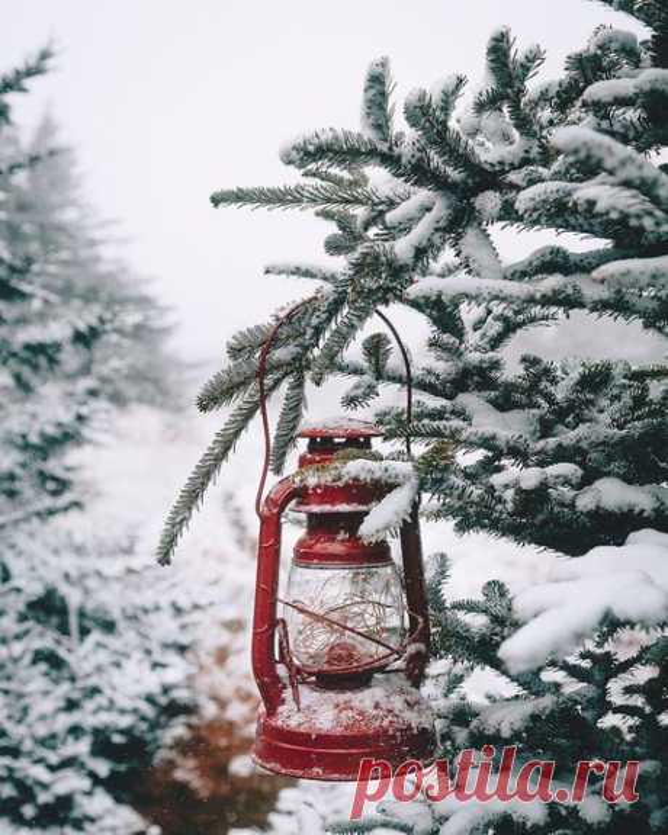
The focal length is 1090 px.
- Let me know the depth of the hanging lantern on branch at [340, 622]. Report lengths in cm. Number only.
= 81.1
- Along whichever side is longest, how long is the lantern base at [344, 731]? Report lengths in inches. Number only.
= 4.8
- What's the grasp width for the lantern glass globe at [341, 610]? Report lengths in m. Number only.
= 0.087
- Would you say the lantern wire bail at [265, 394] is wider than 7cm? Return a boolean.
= true
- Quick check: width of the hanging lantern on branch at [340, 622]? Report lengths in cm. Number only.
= 12.4
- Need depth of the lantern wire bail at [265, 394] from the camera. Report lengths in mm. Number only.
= 780
